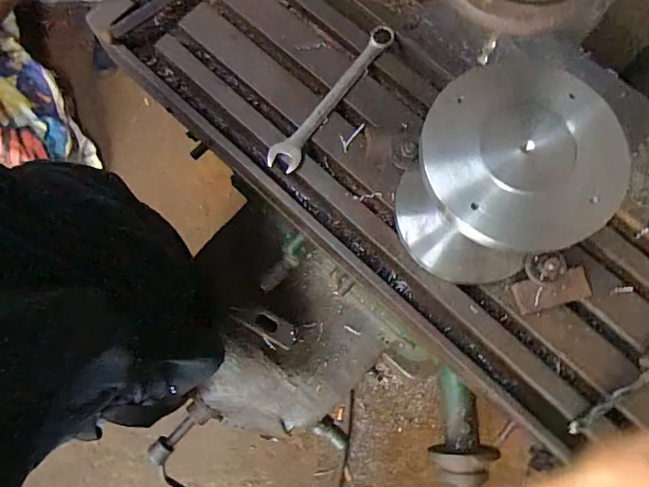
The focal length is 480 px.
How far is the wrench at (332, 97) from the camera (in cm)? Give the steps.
Edge pixels: (392, 29), (272, 167)
Real size parallel to the image plane ≈ 22.0 cm
Size in pixels = sqrt((392 - 272)^2 + (167 - 29)^2) = 183 px
Depth = focal length * real size / size in pixels = 480 * 22.0 / 183 = 57.7 cm
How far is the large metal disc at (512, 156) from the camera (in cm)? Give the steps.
Edge pixels: (418, 156), (630, 156)
Real size parallel to the image plane ≈ 17.0 cm
Size in pixels = 630 - 418 = 212 px
Depth = focal length * real size / size in pixels = 480 * 17.0 / 212 = 38.5 cm
